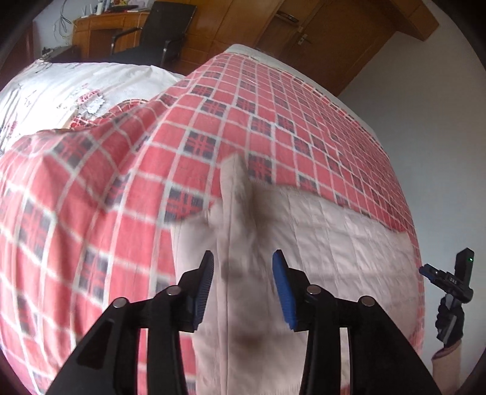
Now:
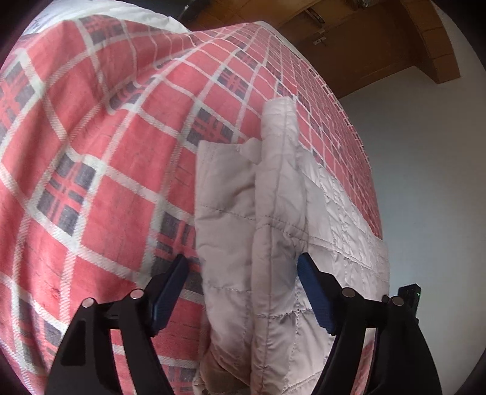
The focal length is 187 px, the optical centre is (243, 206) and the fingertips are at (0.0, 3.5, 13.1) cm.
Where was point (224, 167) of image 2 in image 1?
[189, 242]
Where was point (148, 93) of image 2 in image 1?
[128, 192]
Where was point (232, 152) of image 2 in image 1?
[194, 226]
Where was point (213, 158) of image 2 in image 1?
[180, 237]
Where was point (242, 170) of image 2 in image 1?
[205, 238]
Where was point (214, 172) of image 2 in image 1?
[181, 248]
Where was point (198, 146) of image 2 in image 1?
[170, 228]
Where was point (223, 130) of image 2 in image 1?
[193, 201]
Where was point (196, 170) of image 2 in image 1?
[172, 247]
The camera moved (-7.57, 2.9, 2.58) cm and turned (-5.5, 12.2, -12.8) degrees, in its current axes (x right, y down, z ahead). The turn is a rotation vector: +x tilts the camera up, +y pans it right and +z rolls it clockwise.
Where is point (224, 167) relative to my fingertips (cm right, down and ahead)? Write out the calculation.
Match in image 1: (189, 242)
Lens distortion: small
Without the rotation = (189, 242) rotated by (5.5, -12.2, 12.8) degrees = (138, 208)
Shift in x = 138 − 224 = -86 px
Pixels from centre = 138 − 243 = -105 px
Depth = (focal length × move right − pixels from centre × move ahead) / shift = (187 × (-7.57) − (-105) × 2.58) / (-86) = (-1415.59 − (-270.9)) / (-86) = -1144.69 / (-86) = 13.3 cm
Right of the camera = (x − centre x) × depth / focal length = (224 − 243) × 13.3 / 187 = -1.4 cm
Down from the camera = (y − centre y) × depth / focal length = (167 − 206) × 13.3 / 187 = -2.8 cm
From the fingertips = (right, down, depth) − fingertips = (-1.4, -2.8, 13.3) − (0.0, 3.5, 13.1) = (-1.4, -6.3, 0.2) cm
Is that point where the fingertips would close? no
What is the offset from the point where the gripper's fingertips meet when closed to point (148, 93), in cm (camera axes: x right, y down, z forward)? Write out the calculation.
Match in image 1: (128, 192)
Lens distortion: large, but it mostly cancels out here
Without the rotation = (128, 192) rotated by (5.5, -12.2, 12.8) degrees = (71, 134)
Shift in x = 71 − 148 = -77 px
Pixels from centre = 71 − 243 = -172 px
Depth = (focal length × move right − pixels from centre × move ahead) / shift = (187 × (-7.57) − (-172) × 2.58) / (-77) = (-1415.59 − (-443.76)) / (-77) = -971.83 / (-77) = 12.6 cm
Right of the camera ≈ -8.2 cm
Down from the camera ≈ -9.8 cm
From the fingertips = (right, down, depth) − fingertips = (-8.2, -9.8, 12.6) − (0.0, 3.5, 13.1) = (-8.2, -13.3, -0.5) cm
Is that point where the fingertips would close? no
